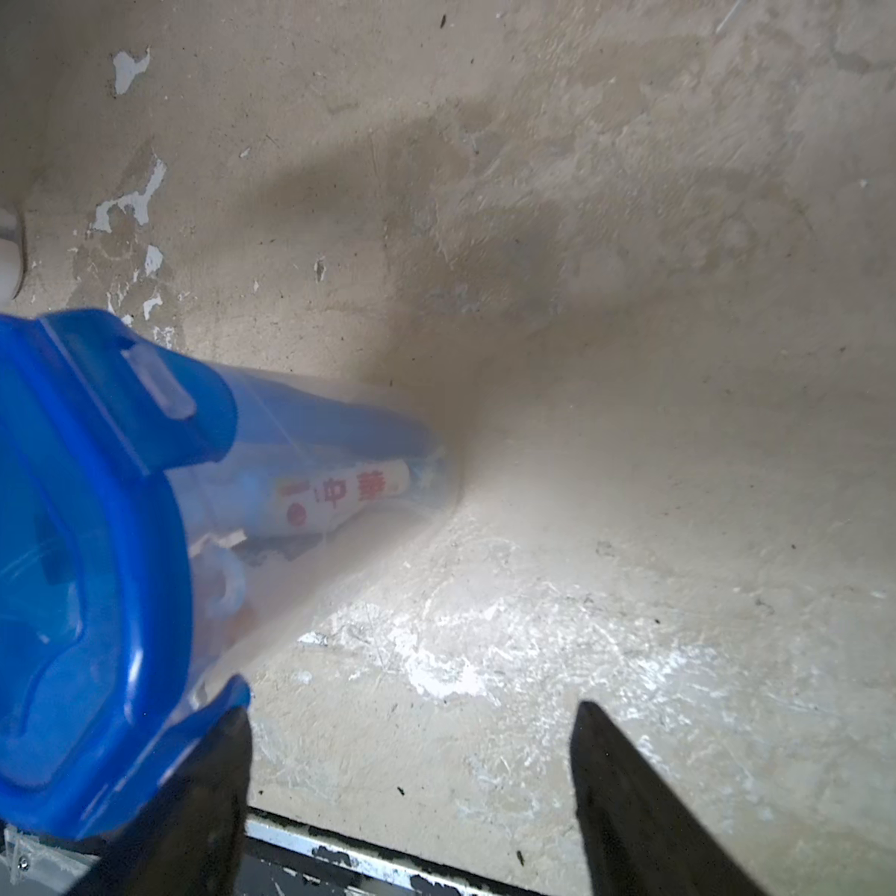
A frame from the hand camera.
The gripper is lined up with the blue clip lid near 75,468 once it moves 5 centimetres left and 5 centimetres up.
